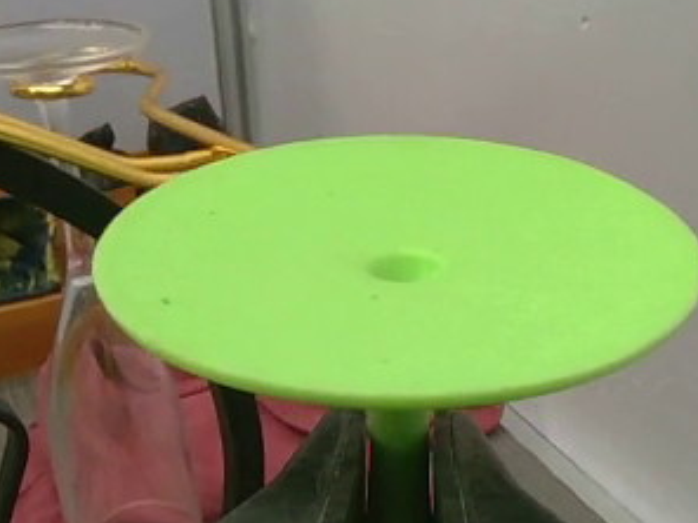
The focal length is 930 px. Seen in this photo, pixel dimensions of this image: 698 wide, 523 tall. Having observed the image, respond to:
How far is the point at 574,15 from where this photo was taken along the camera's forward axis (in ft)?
1.49

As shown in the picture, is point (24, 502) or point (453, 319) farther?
point (24, 502)

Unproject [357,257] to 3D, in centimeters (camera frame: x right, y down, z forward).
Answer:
(0.1, 0.0, 11.4)

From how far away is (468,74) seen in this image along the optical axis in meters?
0.55

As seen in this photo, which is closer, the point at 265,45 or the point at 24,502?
the point at 24,502

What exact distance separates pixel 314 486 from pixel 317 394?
1.9 centimetres

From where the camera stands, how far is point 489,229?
120 millimetres

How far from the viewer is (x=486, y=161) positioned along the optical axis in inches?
5.60

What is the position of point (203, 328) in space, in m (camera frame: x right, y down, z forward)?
(-0.015, 0.007, 0.100)

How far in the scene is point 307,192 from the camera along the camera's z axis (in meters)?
0.13

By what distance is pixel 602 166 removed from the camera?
45.7 cm

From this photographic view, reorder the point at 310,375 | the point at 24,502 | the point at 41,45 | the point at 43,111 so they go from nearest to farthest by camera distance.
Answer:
the point at 310,375 < the point at 43,111 < the point at 41,45 < the point at 24,502

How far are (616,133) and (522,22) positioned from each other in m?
0.09

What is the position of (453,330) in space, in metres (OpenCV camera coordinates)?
(0.011, 0.008, 0.099)

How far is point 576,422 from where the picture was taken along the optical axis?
51.7 centimetres

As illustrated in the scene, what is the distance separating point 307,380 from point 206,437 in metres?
0.43

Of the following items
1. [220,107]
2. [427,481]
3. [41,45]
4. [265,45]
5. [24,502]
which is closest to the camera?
[427,481]

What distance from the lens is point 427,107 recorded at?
603 mm

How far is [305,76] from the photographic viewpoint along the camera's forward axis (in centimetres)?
77.5

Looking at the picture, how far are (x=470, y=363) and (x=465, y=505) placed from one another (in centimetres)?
1.6

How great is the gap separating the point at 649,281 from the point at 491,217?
2.5cm

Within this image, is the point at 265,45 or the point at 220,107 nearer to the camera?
the point at 265,45

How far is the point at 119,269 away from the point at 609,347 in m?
0.06
